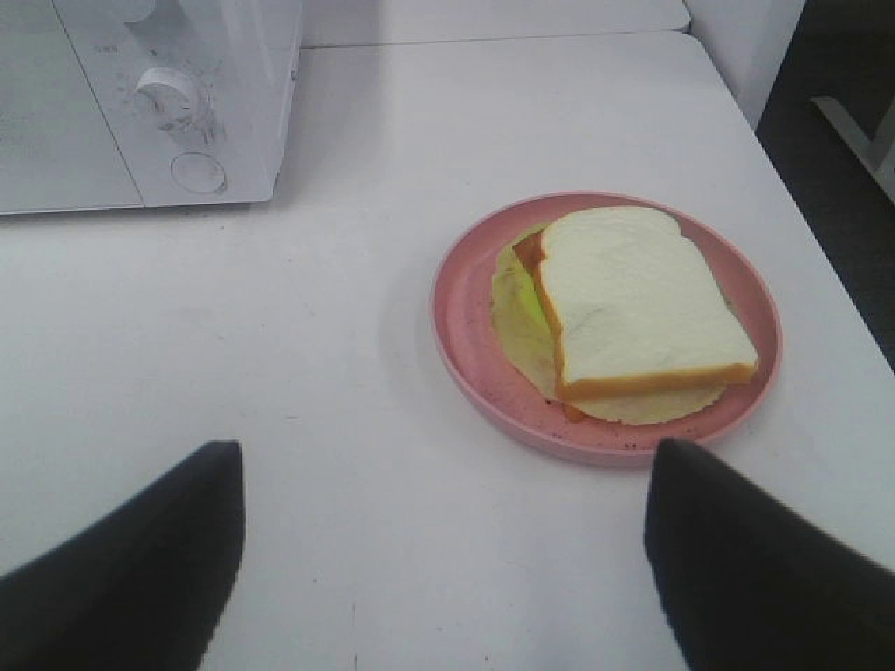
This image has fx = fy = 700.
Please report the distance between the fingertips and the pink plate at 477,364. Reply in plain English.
Right now, the pink plate is 31.3 cm from the gripper tips.
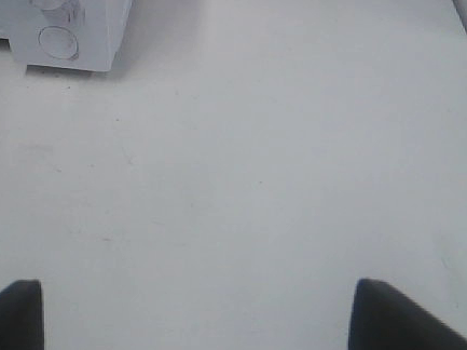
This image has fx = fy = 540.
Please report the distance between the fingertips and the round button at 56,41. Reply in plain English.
Right now, the round button at 56,41 is 42.4 cm from the gripper tips.
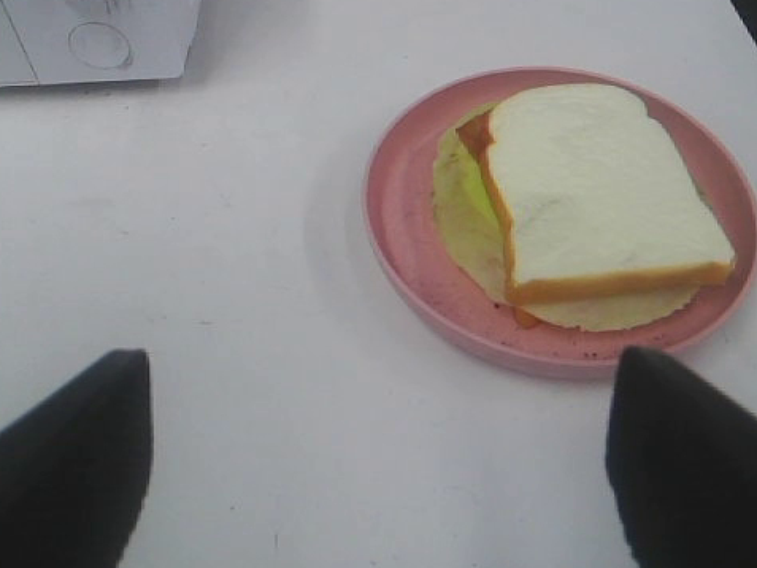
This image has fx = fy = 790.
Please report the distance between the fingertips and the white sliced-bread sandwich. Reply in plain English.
Right now, the white sliced-bread sandwich is 30.1 cm from the gripper tips.
